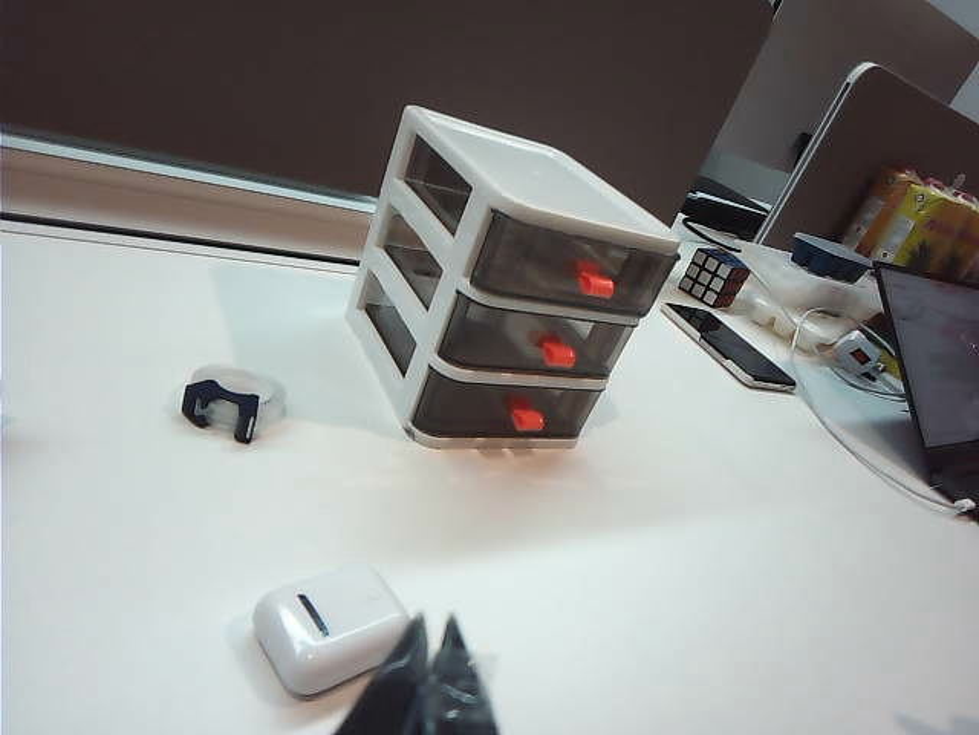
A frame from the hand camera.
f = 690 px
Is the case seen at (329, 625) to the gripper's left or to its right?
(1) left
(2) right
(1) left
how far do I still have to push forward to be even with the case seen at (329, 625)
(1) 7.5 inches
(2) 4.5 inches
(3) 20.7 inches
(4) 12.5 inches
(2) 4.5 inches
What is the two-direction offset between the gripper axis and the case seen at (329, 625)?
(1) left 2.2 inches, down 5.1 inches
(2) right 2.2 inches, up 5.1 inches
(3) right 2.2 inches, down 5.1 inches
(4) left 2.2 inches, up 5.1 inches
(1) left 2.2 inches, down 5.1 inches
